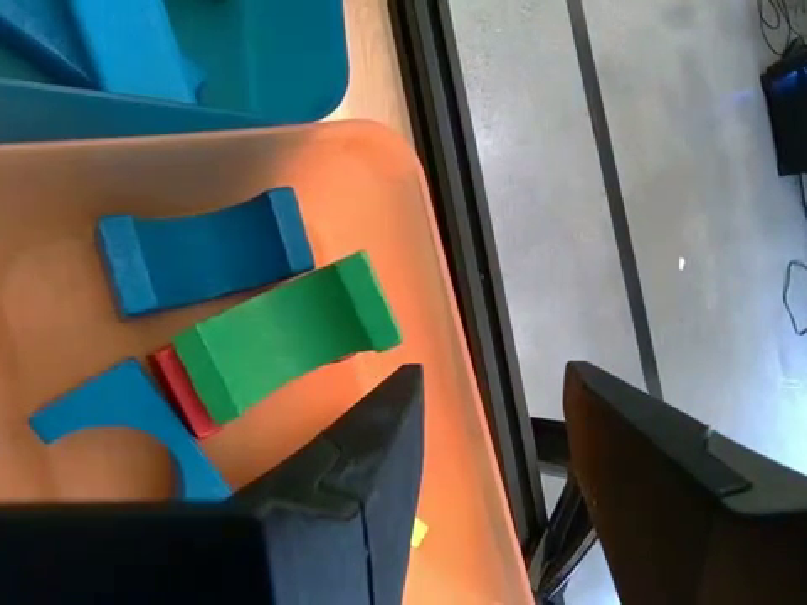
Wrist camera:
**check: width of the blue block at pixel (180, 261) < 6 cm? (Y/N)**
Y

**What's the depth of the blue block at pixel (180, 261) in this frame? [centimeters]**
Roughly 17.2 cm from the viewpoint.

